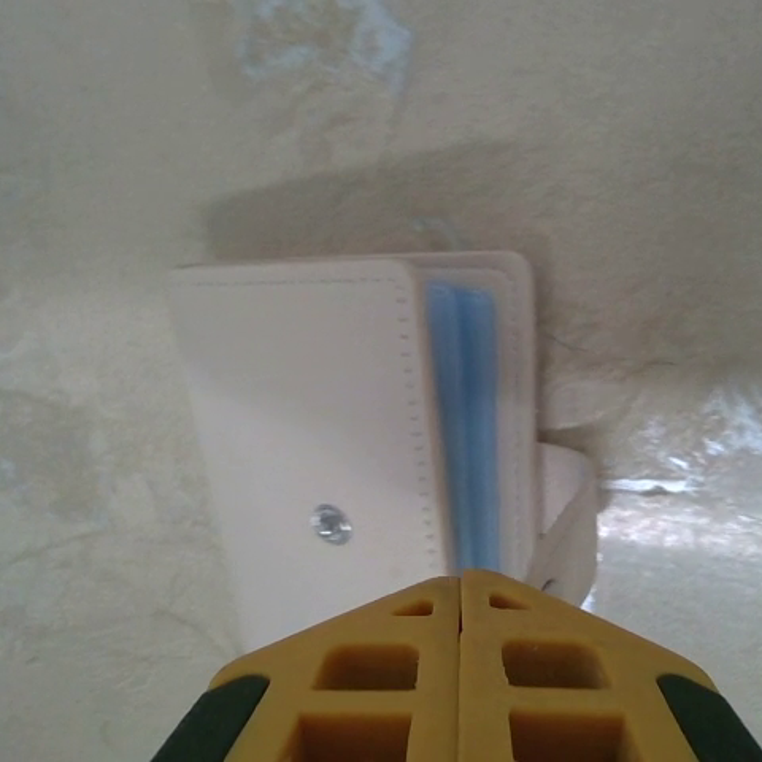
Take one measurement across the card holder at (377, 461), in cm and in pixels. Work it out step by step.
True size: about 7.6 cm
Edges: (203, 459), (535, 413)
Size in pixels = sqrt((535 - 203)^2 + (459 - 413)^2) = 335 px
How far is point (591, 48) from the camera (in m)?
0.115
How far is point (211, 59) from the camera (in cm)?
14.0
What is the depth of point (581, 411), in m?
0.134
